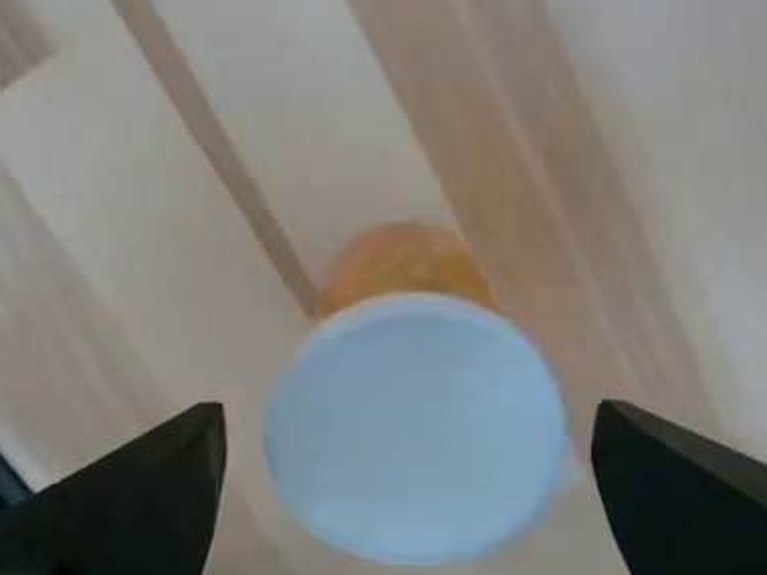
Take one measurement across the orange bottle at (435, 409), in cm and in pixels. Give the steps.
Physical size ≈ 4.3 cm
Opposite edges: (302, 344), (560, 471)
Size in the image = √((560 − 302)² + (471 − 344)²) = 288 px
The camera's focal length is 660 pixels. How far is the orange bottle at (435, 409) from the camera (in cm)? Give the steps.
Distance from the camera = focal length × physical size ÷ size in the image = 660 × 4.3 ÷ 288 = 9.9 cm
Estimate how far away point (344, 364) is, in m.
0.095
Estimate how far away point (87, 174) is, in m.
0.152
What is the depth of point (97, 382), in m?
0.174
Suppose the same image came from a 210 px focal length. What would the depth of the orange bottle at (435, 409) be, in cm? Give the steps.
Distance from the camera = focal length × physical size ÷ size in the image = 210 × 4.3 ÷ 288 = 3.1 cm
